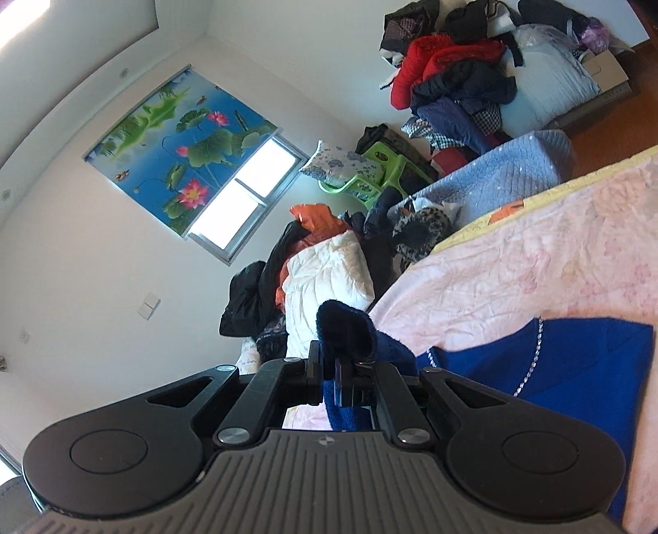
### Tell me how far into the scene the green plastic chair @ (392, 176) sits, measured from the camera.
Around 2.02 m.

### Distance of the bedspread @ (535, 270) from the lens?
Around 0.34 m.

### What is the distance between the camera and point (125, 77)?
Around 1.71 m.

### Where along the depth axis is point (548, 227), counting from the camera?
Around 0.36 m.

